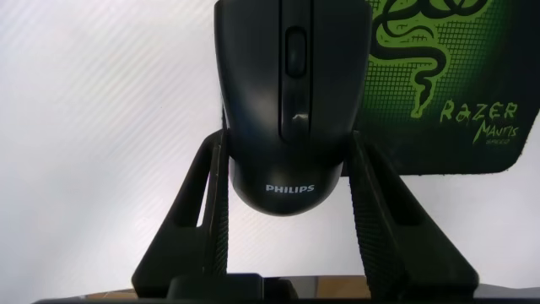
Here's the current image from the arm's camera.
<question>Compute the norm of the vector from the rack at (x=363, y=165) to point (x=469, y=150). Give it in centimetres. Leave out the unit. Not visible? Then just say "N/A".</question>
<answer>N/A</answer>
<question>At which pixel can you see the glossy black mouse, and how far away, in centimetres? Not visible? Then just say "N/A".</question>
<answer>(x=287, y=93), 9.7 cm</answer>
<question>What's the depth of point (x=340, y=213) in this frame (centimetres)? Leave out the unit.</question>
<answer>25.6</answer>
